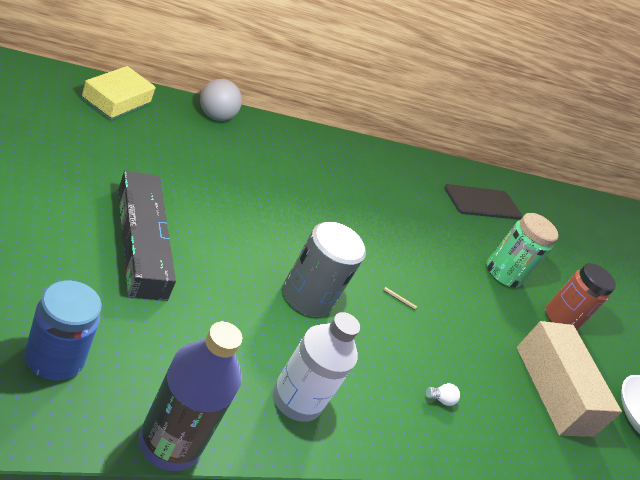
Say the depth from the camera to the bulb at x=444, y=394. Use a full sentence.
Seen from the camera, the bulb at x=444, y=394 lies at a depth of 95.8 cm.
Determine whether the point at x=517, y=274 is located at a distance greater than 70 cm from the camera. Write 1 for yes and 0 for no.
1
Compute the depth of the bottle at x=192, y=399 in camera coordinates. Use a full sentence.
Seen from the camera, the bottle at x=192, y=399 lies at a depth of 67.8 cm.
